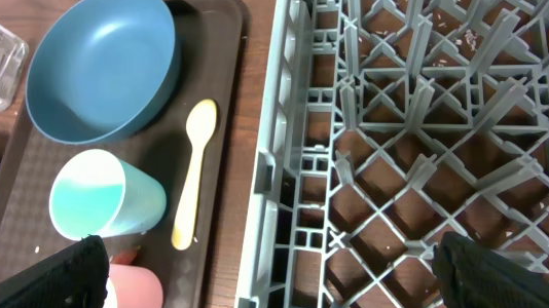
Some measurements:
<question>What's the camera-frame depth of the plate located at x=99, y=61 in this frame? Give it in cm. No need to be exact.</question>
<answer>Around 43 cm.</answer>
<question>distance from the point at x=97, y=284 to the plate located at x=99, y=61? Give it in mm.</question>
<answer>Around 414 mm.</answer>
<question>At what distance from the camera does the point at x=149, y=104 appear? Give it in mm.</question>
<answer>Around 337 mm.</answer>
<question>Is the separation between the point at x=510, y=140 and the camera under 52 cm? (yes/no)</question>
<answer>Yes.</answer>
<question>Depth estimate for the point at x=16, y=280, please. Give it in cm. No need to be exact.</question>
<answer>Around 7 cm.</answer>
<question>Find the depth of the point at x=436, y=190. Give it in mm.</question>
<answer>Around 289 mm.</answer>
